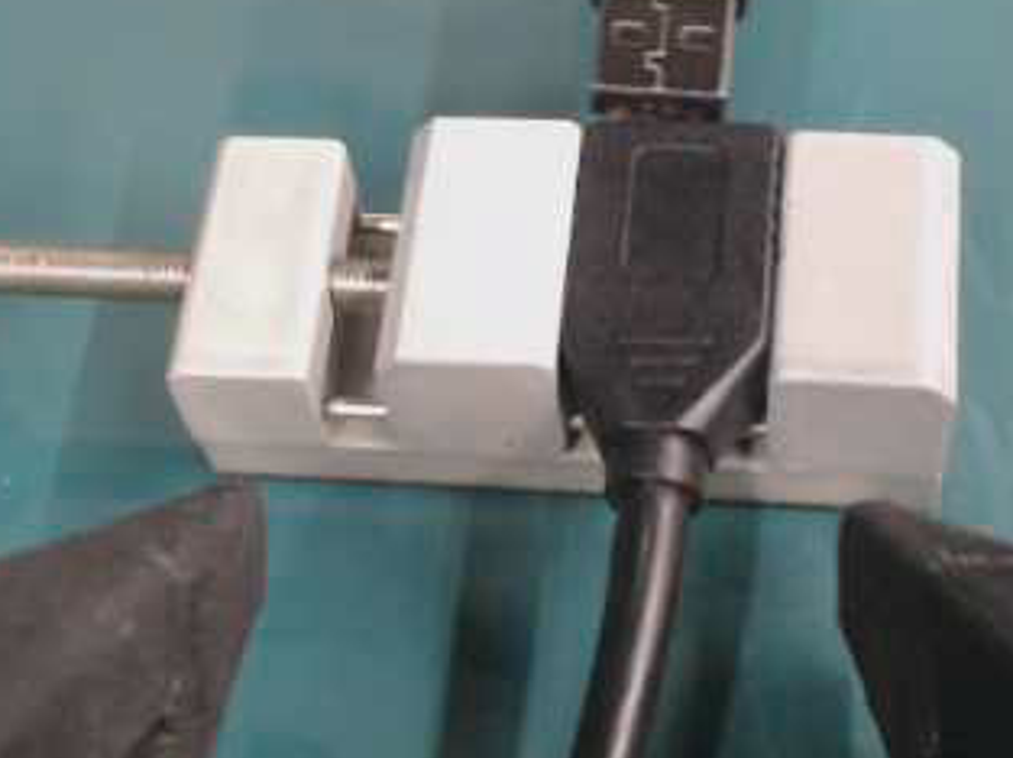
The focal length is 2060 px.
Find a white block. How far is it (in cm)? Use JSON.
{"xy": [474, 315], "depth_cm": 16.9}
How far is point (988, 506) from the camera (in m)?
0.18
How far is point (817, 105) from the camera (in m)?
0.20
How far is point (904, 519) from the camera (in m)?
0.15
